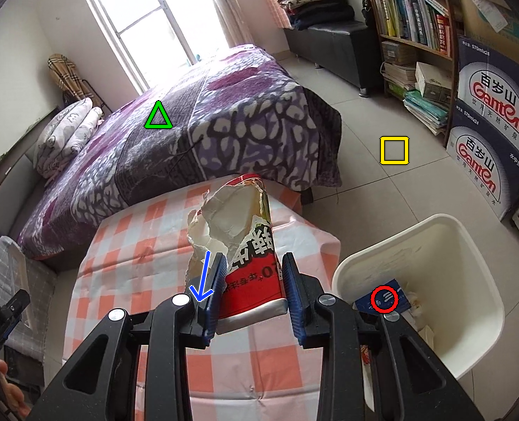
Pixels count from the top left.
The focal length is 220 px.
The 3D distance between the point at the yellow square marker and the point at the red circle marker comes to 0.58m.
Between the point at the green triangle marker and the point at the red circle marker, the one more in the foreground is the point at the red circle marker.
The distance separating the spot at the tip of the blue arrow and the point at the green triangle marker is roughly 0.75m.
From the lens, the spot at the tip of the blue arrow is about 0.08m away.
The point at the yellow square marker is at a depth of 0.68m.
